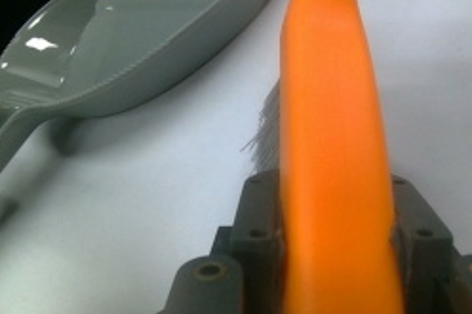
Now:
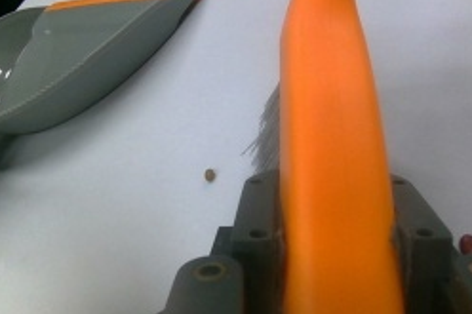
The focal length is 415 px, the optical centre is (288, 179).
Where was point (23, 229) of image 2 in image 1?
[93, 224]
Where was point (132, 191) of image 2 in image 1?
[219, 192]
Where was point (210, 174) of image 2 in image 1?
hidden
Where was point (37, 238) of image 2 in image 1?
[108, 237]
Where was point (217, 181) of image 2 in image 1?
hidden
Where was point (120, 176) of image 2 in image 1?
[204, 173]
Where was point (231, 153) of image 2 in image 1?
hidden
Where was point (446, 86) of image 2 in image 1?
out of view
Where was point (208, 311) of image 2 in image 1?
on the gripper
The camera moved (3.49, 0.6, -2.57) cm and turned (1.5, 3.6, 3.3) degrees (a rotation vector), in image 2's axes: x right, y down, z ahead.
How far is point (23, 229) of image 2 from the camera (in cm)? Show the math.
Match in image 1: (93, 224)
Lens distortion: small
With the camera's turn undone = (93, 224) rotated by (-1.5, -3.6, -3.3) degrees = (63, 249)
Disparity in x = 63 − 23 = 40 px
Pixels from centre = 63 − 288 = -225 px
Depth = (focal length × move right − pixels from centre × move ahead) ÷ disparity = (415 × 3.49 − (-225) × (-2.57)) ÷ 40 = (1448.35 − 578.25) ÷ 40 = 870.1 ÷ 40 = 21.8 cm
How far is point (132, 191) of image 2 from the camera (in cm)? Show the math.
Match in image 1: (219, 192)
Lens distortion: small
With the camera's turn undone = (219, 192) rotated by (-1.5, -3.6, -3.3) degrees = (193, 208)
Disparity in x = 193 − 132 = 61 px
Pixels from centre = 193 − 288 = -95 px
Depth = (focal length × move right − pixels from centre × move ahead) ÷ disparity = (415 × 3.49 − (-95) × (-2.57)) ÷ 61 = (1448.35 − 244.15) ÷ 61 = 1204.2 ÷ 61 = 19.7 cm
